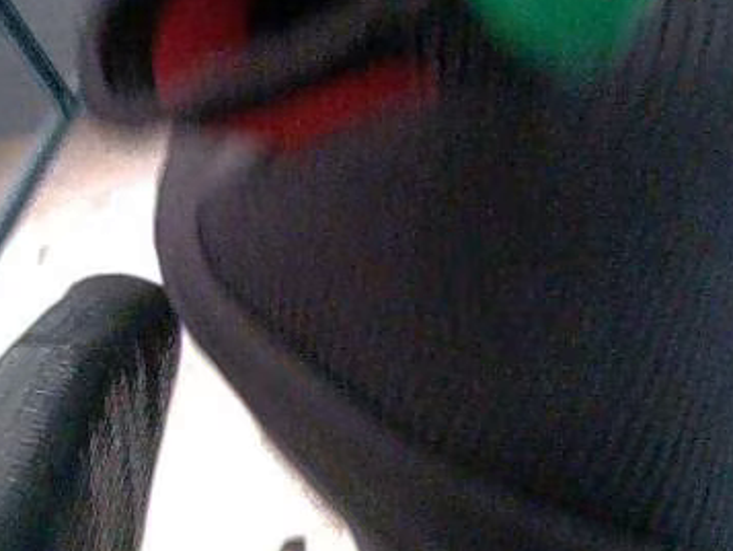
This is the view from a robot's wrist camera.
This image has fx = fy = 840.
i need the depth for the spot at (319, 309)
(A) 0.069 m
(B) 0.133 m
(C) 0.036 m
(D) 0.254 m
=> (A) 0.069 m
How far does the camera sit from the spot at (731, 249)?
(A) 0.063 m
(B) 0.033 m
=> (A) 0.063 m
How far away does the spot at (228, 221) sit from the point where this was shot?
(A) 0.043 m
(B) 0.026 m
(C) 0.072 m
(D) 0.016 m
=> (C) 0.072 m
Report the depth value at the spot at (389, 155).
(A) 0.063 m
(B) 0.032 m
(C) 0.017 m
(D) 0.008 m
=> (A) 0.063 m
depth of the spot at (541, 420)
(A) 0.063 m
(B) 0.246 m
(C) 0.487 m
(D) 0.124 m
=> (A) 0.063 m
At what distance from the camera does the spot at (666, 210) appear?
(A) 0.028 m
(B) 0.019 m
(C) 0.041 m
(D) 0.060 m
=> (D) 0.060 m
